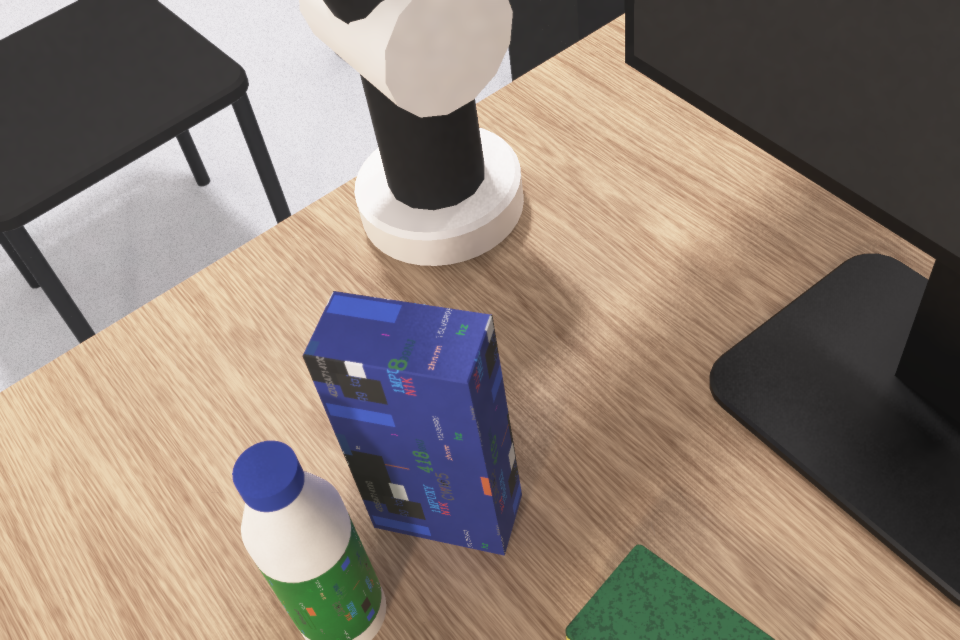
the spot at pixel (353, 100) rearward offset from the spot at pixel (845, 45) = 66.7 inches.
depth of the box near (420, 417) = 19.3 inches.
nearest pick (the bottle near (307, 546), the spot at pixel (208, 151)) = The bottle near (307, 546).
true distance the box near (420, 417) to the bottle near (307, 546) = 3.2 inches.
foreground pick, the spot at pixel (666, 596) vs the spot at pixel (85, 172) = The spot at pixel (666, 596).
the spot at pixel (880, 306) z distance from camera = 25.9 inches.
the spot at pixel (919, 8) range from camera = 17.7 inches.
